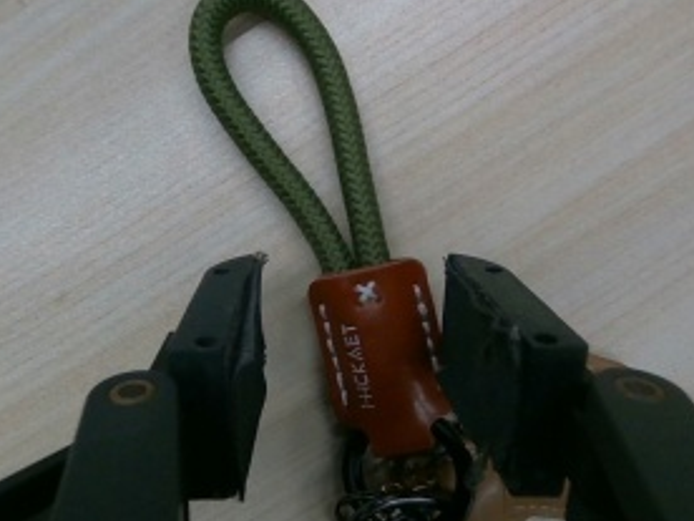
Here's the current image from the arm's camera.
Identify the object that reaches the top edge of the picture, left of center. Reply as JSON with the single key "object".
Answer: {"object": "green braided cord loop"}
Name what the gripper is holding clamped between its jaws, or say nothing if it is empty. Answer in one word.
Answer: Nothing
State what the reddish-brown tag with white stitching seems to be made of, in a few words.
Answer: Smooth brown leather
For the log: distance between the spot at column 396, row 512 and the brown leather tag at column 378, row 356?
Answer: 2.8 centimetres
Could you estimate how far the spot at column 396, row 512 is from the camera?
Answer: 9.9 centimetres
